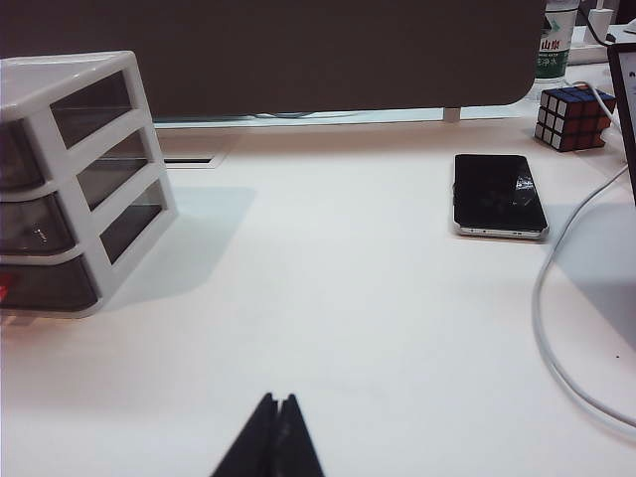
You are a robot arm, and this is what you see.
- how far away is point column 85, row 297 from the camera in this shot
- 0.334 m
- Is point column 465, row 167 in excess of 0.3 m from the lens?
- Yes
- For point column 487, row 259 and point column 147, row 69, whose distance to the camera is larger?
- Point column 147, row 69
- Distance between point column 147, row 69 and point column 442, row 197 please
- 0.454 m
